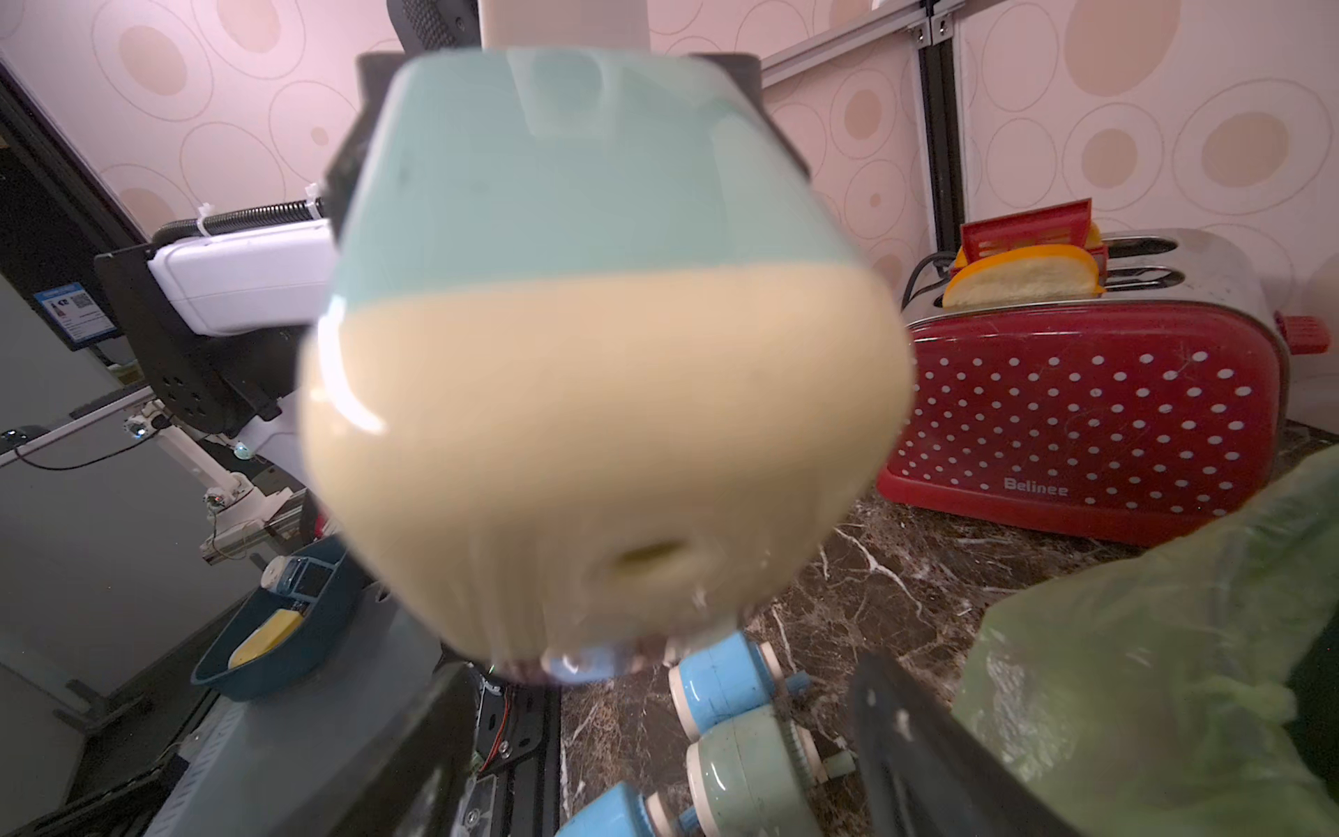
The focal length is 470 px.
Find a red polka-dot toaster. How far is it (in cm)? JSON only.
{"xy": [1095, 420], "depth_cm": 34.7}
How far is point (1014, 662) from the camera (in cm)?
15.3
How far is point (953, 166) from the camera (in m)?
0.691
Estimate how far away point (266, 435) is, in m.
0.346
